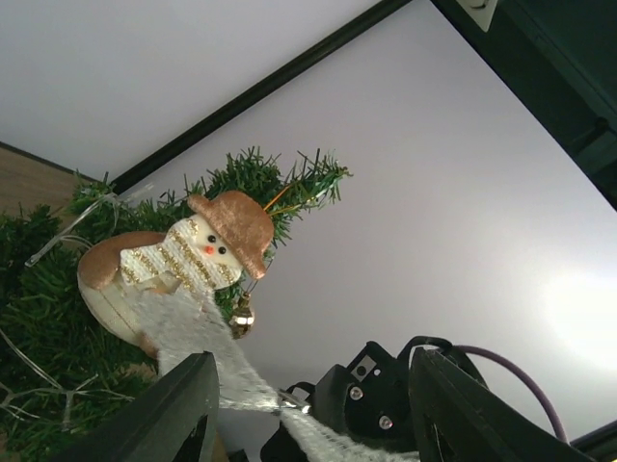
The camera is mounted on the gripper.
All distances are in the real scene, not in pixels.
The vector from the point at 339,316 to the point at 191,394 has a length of 31.1in.
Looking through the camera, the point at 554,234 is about 30.3in away.
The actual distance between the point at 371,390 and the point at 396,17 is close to 37.9in.
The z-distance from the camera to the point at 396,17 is 36.8in.
